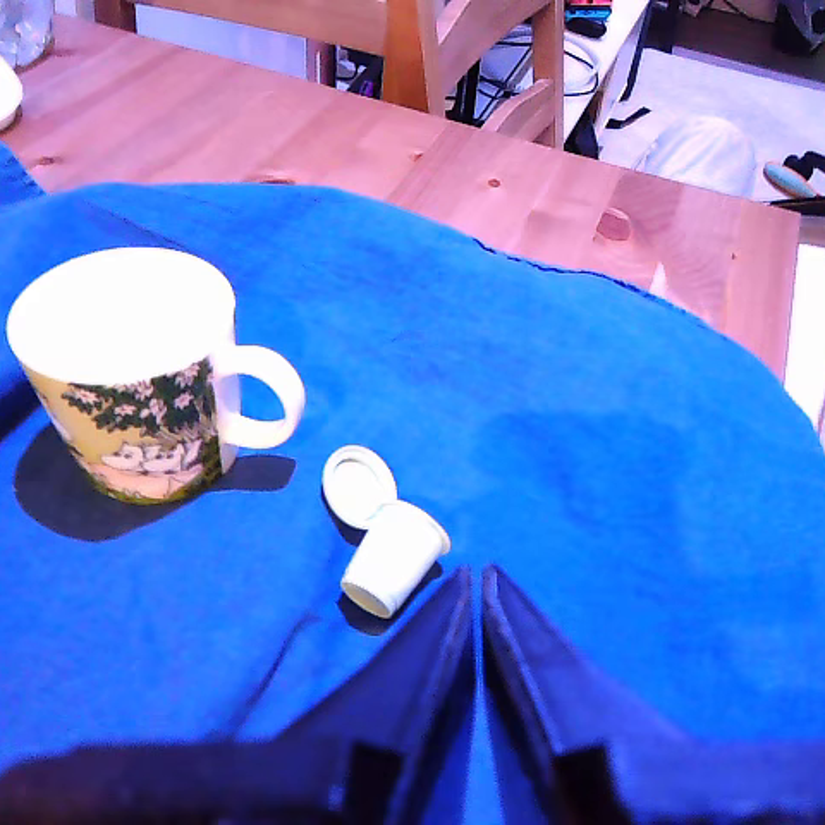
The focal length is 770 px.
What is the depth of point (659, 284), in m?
0.483
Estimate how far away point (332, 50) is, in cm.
78.1
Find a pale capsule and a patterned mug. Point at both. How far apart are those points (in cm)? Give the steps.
Pale capsule: at (391, 562), depth ≈ 30.0 cm
Patterned mug: at (138, 378), depth ≈ 27.8 cm
Offset in the image plane ≈ 11.3 cm
Depth offset = 30.0 − 27.8 = 2.2 cm
Straight-line distance = √(offset in the image plane² + depth offset²) = √(11.3² + 2.2²) = 11.5 cm
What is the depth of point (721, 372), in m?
0.394
